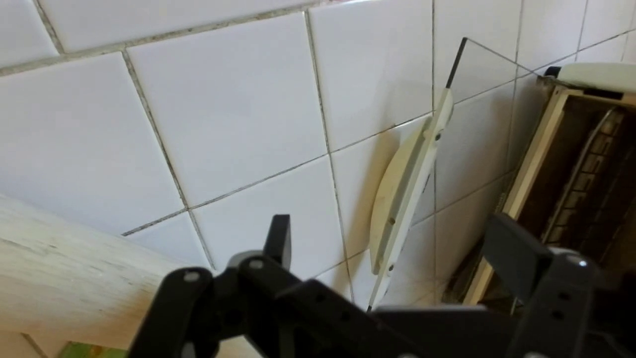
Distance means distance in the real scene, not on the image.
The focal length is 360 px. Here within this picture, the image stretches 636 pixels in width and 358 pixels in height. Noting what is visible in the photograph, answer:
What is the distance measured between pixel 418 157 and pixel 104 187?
0.223m

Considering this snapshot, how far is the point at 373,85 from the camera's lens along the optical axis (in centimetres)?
28.4

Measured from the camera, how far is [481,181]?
1.328 feet

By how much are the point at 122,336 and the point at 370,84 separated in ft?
0.761

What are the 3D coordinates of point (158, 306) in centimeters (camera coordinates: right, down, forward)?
(-4.3, 3.3, 9.6)

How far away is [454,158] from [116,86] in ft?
0.980

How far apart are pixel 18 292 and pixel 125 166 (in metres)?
0.081

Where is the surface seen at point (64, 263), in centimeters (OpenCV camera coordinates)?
(-12.2, 3.9, 17.3)

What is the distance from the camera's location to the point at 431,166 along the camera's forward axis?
0.296 metres

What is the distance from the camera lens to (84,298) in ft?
0.587

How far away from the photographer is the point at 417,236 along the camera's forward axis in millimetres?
382

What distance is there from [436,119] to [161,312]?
0.243 meters

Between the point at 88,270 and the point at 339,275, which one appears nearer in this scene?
the point at 88,270

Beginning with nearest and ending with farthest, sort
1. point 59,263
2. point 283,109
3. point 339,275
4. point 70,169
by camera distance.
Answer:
point 59,263 < point 70,169 < point 283,109 < point 339,275

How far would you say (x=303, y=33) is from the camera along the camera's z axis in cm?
24.0

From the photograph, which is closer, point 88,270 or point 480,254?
point 88,270

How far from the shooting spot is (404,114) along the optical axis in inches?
12.24

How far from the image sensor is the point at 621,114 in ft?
1.307

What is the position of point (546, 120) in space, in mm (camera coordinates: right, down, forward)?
(234, -64, 379)

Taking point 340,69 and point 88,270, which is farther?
point 340,69

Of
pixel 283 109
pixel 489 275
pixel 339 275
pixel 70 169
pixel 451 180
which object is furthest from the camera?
pixel 489 275

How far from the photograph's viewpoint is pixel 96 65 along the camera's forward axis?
191 millimetres

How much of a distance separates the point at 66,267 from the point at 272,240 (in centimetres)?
11.3
